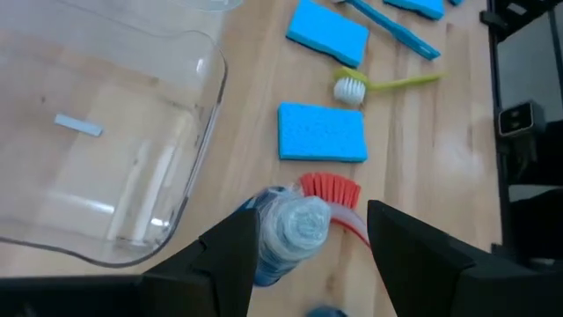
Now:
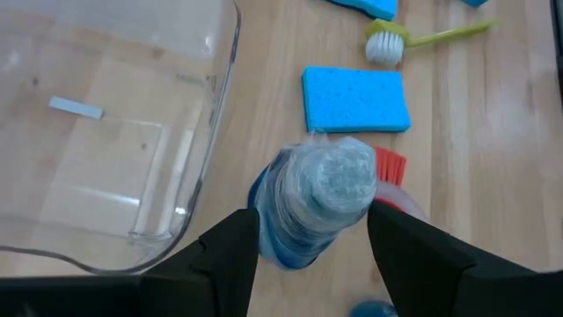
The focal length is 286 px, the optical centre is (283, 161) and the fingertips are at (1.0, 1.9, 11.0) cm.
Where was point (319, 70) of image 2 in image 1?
[293, 106]
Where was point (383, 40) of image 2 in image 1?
[348, 84]
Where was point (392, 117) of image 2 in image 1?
[352, 150]
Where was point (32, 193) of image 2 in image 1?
[30, 198]
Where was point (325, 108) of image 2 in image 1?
[296, 139]
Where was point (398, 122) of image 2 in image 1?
[357, 155]
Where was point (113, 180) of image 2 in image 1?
[104, 190]
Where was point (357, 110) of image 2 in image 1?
[322, 142]
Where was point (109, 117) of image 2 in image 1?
[107, 135]
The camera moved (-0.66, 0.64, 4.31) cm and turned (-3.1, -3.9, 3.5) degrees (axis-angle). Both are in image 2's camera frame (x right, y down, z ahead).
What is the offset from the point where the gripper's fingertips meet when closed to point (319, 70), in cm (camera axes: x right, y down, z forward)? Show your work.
In image 1: (293, 106)
Lens distortion: small
Without the rotation = (293, 106) rotated by (3.1, 3.9, -3.5) degrees = (309, 88)
Disparity in y = 88 − 70 = 18 px
Pixels from centre = 88 − 161 = -73 px
Depth = (focal length × move down − pixels from centre × move ahead) ÷ disparity = (286 × 0.64 − (-73) × 4.31) ÷ 18 = (183.04 − (-314.63)) ÷ 18 = 497.67 ÷ 18 = 27.6 cm
Right of the camera = (x − centre x) × depth ÷ focal length = (319 − 283) × 27.6 ÷ 286 = 3.5 cm
Down from the camera = (y − centre y) × depth ÷ focal length = (70 − 161) × 27.6 ÷ 286 = -8.8 cm
Offset = (right, down, depth) − fingertips = (3.5, -8.8, 27.6) − (1.0, 1.9, 11.0) = (2.5, -10.7, 16.6) cm
Between the fingers? no
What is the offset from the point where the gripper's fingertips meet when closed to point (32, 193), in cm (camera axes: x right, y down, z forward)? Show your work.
In image 1: (30, 198)
Lens distortion: small
Without the rotation = (30, 198) rotated by (3.1, 3.9, -3.5) degrees = (66, 195)
Disparity in x = 66 − 32 = 34 px
Pixels from centre = 66 − 283 = -217 px
Depth = (focal length × move right − pixels from centre × move ahead) ÷ disparity = (286 × (-0.66) − (-217) × 4.31) ÷ 34 = (-188.76 − (-935.27)) ÷ 34 = 746.51 ÷ 34 = 22.0 cm
Right of the camera ≈ -19.7 cm
Down from the camera ≈ 2.4 cm
Offset = (right, down, depth) − fingertips = (-19.7, 2.4, 22.0) − (1.0, 1.9, 11.0) = (-20.7, 0.5, 11.0) cm
Between the fingers? no
